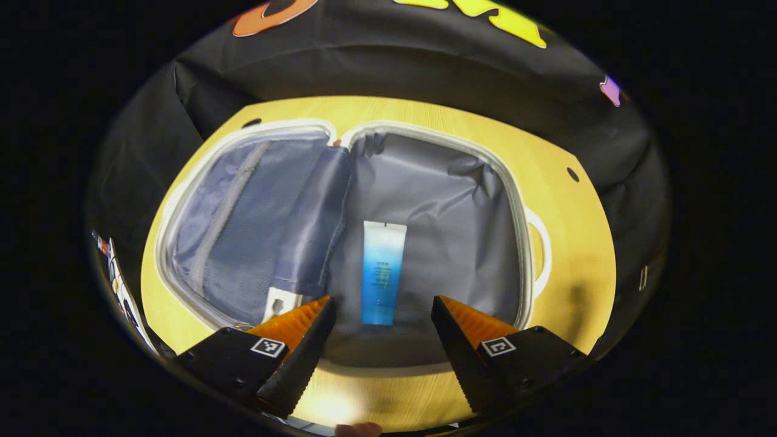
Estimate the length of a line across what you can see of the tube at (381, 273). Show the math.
Real size ~ 3.4 cm
Edge pixels: (362, 272), (399, 274)
Size in the image = sqrt((399 - 362)**2 + (274 - 272)**2) = 37 px
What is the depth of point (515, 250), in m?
0.159
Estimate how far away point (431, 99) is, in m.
0.367
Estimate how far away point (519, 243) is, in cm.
15.7
